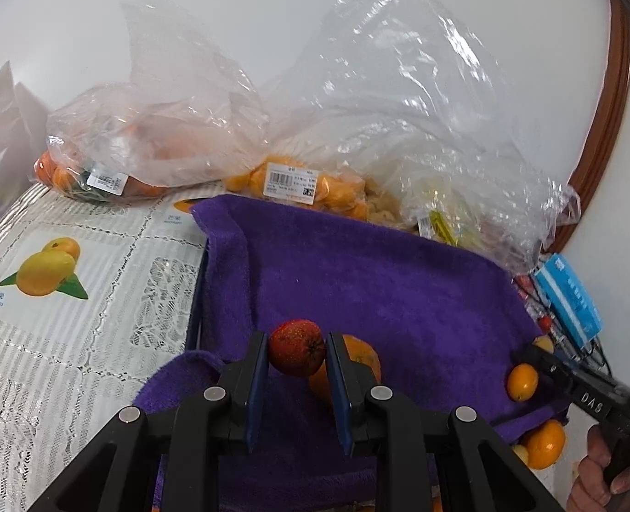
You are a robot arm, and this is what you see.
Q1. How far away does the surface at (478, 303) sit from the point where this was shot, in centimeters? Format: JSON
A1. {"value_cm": 28.3}

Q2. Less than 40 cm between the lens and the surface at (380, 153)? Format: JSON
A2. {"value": true}

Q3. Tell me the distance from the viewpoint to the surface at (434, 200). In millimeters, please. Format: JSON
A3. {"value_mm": 288}

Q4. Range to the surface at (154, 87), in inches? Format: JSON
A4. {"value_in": 6.2}

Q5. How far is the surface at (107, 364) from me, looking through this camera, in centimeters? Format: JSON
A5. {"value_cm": 11.8}

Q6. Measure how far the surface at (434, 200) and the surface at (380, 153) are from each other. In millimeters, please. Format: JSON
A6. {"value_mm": 78}

